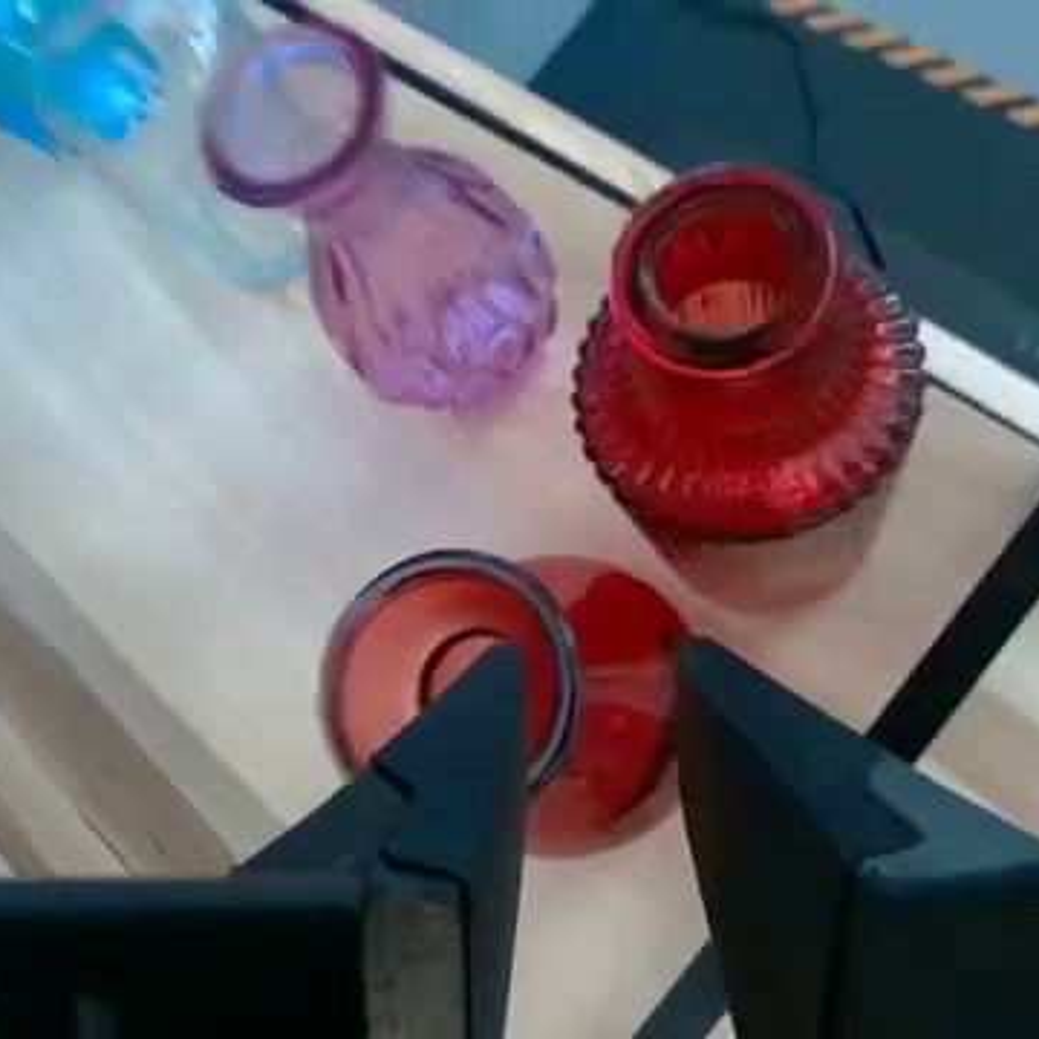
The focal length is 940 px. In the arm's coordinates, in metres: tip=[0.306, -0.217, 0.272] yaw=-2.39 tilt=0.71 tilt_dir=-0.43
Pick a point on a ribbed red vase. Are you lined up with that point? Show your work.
Ribbed red vase: at (751, 365)
Spot straight below the gripper: (718, 740)
Error right in the picture ≈ 0.020 m
Error up in the picture ≈ 0.040 m
Picture right, in the arm's axes = (cos(yaw), sin(yaw)) = (cos(-2.39), sin(-2.39)) = (-0.731, -0.683)
Picture up, in the arm's axes = (-sin(yaw), cos(yaw)) = (0.683, -0.731)
Move = error right × picture right + error up × picture up = 0.020 × (-0.731, -0.683) + 0.040 × (0.683, -0.731) = (0.013, -0.043) m
Target = tip + move = (0.306, -0.217) + (0.013, -0.043) = (0.319, -0.260) m
Distance to move = √(0.013² + (-0.043)²) = 0.045 m
Lined up (within 0.02 m)? 0.045 ≥ 0.02, so no
